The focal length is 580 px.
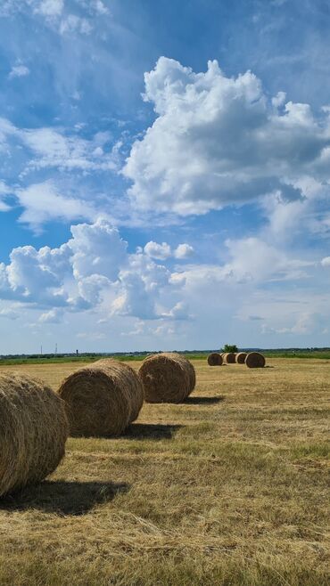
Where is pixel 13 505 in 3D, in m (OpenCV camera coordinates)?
(-1.79, 2.53, 6.86)

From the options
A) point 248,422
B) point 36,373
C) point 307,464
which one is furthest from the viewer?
point 36,373

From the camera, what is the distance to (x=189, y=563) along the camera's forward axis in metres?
4.86

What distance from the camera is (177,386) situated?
746 inches

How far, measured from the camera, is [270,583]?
14.9 feet

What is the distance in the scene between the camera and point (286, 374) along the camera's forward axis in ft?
94.6

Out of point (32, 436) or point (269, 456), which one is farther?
point (269, 456)

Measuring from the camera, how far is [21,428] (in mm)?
7375

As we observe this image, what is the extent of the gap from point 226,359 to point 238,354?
2.10 metres

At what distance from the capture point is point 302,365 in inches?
1571

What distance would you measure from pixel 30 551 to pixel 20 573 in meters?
0.51

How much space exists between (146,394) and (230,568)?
577 inches

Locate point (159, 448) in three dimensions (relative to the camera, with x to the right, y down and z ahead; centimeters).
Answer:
(-10, 266, 988)

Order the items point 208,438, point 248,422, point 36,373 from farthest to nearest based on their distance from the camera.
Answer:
point 36,373 → point 248,422 → point 208,438

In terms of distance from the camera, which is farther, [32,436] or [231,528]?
[32,436]

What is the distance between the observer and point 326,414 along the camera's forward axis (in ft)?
45.9

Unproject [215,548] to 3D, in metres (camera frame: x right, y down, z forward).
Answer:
(0.45, 2.30, 5.20)

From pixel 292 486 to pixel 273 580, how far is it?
2.80 m

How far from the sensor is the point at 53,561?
4.93 m

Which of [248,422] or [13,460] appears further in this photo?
[248,422]

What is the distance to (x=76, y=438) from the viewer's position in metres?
11.9

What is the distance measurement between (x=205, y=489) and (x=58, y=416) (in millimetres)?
2490

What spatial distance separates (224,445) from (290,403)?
705cm
